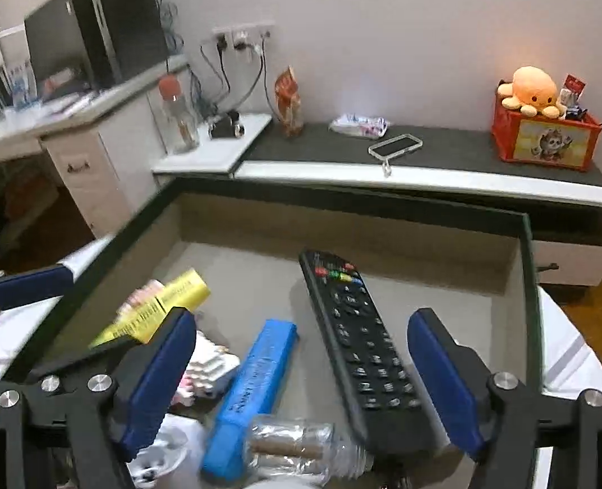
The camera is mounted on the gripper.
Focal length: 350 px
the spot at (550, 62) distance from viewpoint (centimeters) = 78
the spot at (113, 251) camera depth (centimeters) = 23
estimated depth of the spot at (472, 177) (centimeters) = 84
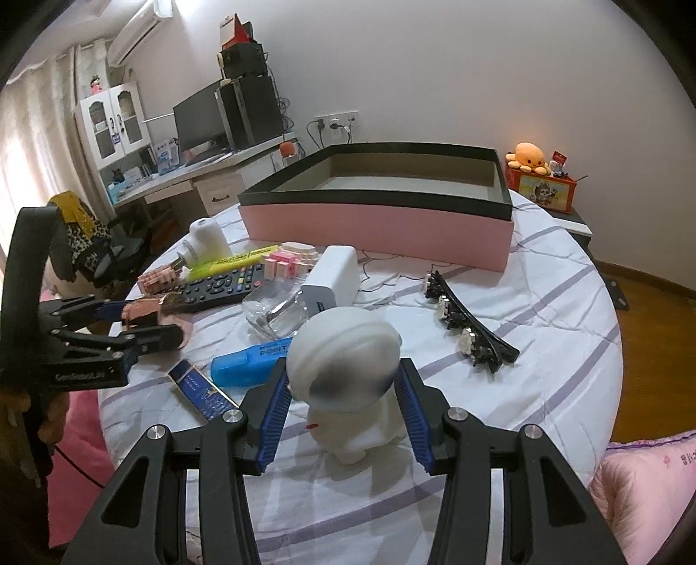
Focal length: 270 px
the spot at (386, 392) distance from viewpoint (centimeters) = 10
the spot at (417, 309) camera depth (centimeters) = 18
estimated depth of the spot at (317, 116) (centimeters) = 118
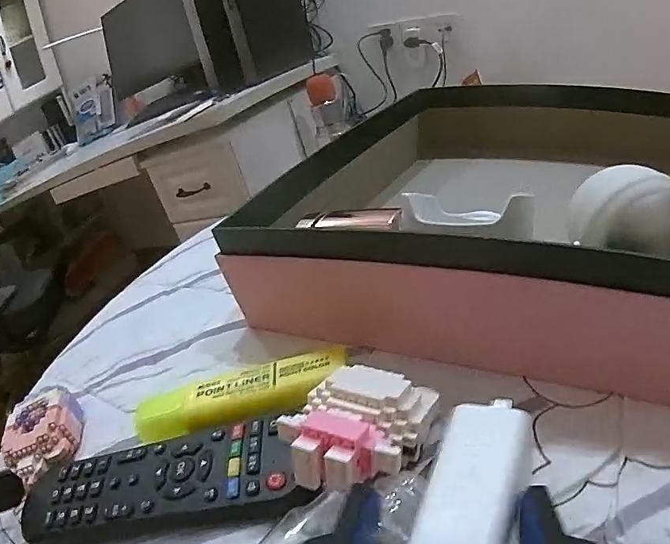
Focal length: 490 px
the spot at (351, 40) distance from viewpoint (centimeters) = 133
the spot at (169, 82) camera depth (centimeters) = 160
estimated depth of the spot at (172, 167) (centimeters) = 114
